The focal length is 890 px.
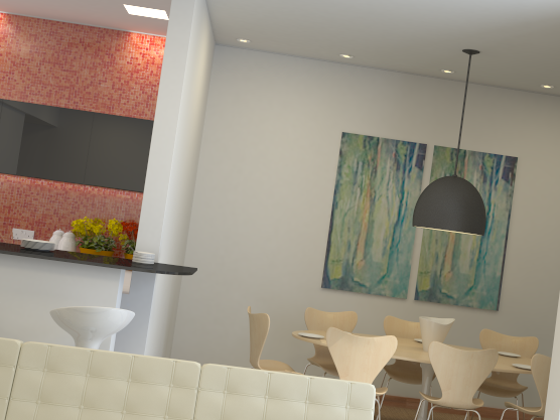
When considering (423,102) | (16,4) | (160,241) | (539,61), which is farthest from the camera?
(423,102)

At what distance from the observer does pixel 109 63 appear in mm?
8481

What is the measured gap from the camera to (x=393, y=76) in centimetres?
855

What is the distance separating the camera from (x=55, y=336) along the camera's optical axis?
535cm

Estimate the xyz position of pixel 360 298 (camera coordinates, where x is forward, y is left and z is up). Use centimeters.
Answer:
(853, -77, -85)

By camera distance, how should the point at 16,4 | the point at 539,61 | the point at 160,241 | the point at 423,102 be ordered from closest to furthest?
the point at 160,241 → the point at 539,61 → the point at 16,4 → the point at 423,102

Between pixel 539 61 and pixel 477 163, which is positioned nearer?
pixel 539 61

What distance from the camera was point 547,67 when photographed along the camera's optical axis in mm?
7447

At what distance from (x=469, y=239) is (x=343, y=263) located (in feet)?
4.08

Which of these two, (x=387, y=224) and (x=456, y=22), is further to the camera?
(x=387, y=224)

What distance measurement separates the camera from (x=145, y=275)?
6.00 metres

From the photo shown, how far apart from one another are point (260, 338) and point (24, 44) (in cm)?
377

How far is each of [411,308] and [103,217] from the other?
3.05 metres

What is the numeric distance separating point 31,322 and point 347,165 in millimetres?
3955

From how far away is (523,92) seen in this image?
859 cm

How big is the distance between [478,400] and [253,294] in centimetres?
263

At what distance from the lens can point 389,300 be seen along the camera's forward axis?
8.53m

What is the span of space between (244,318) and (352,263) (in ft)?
3.77

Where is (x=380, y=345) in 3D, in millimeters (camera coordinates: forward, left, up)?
(6332, -714, -965)

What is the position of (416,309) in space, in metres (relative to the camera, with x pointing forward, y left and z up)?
(8.54, -1.31, -0.96)

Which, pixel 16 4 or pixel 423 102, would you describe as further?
pixel 423 102

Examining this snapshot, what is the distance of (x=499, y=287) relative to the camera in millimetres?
8545

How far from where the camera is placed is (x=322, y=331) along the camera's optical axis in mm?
7539
